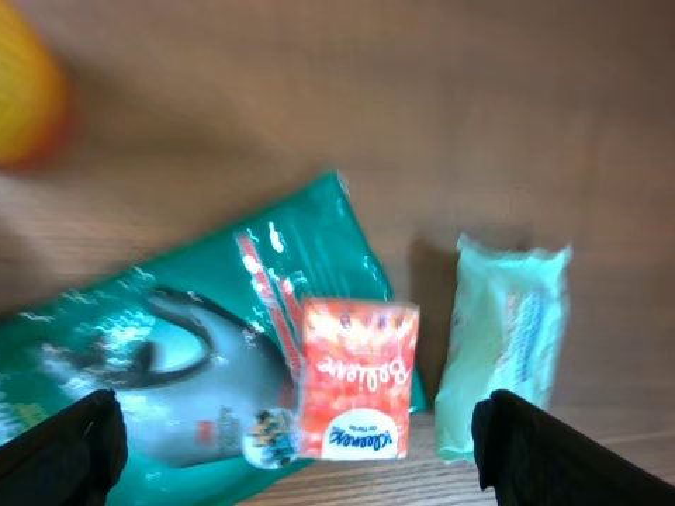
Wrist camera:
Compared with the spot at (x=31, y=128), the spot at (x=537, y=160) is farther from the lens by 13.6 centimeters.
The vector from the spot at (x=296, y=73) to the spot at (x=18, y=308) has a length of 17.7 centimeters.
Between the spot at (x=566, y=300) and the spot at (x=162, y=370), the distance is 25.0 centimeters.
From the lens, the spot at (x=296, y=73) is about 24.0 centimeters away.
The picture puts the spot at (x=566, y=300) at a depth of 30.5 centimeters.
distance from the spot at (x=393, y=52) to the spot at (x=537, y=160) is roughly 11.5 centimeters
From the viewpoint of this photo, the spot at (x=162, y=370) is 20.5 centimeters away.
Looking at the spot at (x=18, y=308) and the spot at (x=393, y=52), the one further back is the spot at (x=393, y=52).
